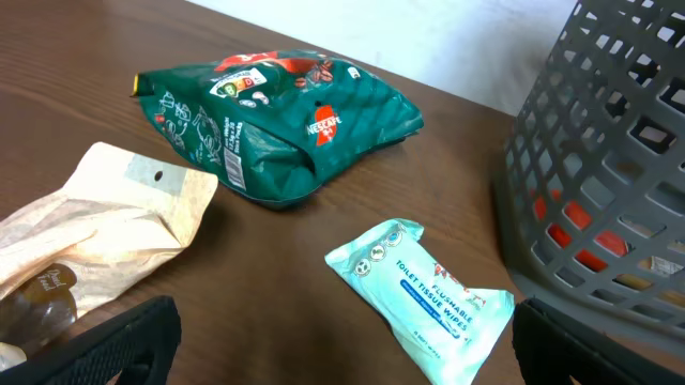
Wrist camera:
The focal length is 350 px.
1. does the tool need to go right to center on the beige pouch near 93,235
no
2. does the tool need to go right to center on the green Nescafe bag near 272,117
no
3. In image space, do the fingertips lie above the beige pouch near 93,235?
No.
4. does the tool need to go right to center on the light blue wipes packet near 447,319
yes
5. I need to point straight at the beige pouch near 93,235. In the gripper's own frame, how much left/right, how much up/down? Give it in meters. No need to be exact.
Move the gripper 0.14 meters to the left and 0.03 meters down.
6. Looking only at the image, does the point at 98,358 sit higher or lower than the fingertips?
In the image, the point at 98,358 appears lower than the fingertips.
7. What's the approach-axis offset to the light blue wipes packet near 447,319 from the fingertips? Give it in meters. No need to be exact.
0.09 meters along the approach axis.
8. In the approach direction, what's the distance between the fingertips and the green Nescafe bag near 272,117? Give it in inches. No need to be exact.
Something like 8 inches.
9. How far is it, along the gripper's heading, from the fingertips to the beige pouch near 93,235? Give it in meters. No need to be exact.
Approx. 0.09 meters.
